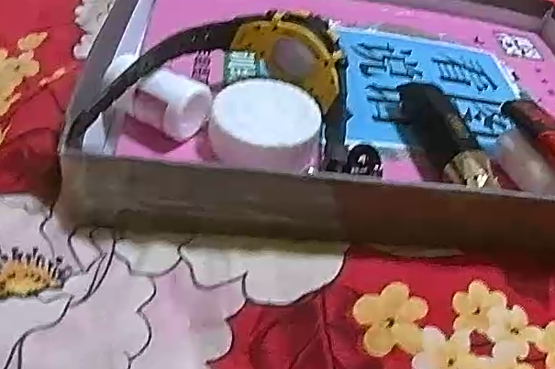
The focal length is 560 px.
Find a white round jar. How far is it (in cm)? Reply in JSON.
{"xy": [263, 134], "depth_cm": 23.3}
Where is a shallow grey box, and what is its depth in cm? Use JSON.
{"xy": [369, 211], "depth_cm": 21.6}
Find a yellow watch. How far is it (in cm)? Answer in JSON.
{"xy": [282, 51], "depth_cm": 26.5}
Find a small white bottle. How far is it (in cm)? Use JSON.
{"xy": [172, 102], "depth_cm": 23.1}
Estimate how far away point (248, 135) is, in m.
0.23
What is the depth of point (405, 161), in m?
0.26
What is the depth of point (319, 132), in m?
0.24
